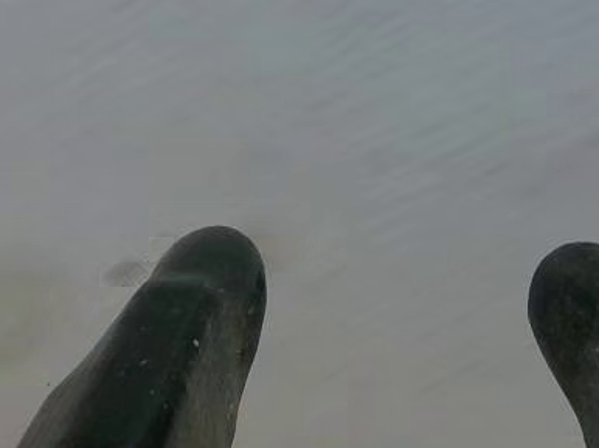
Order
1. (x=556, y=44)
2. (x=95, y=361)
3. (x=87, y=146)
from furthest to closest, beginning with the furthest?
(x=87, y=146)
(x=556, y=44)
(x=95, y=361)

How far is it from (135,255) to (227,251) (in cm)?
15.6

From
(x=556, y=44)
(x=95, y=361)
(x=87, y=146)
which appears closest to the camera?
(x=95, y=361)

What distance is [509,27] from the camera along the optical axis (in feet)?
0.64

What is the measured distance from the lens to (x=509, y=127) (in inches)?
8.10

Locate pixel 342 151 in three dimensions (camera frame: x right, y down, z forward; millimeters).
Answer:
(15, -25, 216)

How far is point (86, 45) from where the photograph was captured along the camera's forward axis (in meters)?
0.21

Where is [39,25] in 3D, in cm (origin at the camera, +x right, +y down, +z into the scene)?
(-8.4, -6.4, 21.2)

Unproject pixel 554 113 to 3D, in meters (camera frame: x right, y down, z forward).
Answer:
(0.084, -0.036, 0.202)

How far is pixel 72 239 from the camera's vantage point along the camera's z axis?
242 millimetres

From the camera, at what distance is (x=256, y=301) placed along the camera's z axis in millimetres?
96

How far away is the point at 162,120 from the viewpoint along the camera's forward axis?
0.720 ft

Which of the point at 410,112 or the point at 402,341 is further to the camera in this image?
the point at 402,341

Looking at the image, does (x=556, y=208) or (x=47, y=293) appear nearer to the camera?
(x=556, y=208)

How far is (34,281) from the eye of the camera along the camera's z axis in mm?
252

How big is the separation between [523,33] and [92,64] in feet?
0.46

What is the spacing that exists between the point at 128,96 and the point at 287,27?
2.34 inches

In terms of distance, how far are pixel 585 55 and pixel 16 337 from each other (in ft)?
0.77

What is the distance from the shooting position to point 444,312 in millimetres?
232

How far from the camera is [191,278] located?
0.265 ft

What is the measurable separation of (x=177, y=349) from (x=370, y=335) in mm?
179

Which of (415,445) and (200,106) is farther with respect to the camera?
(415,445)
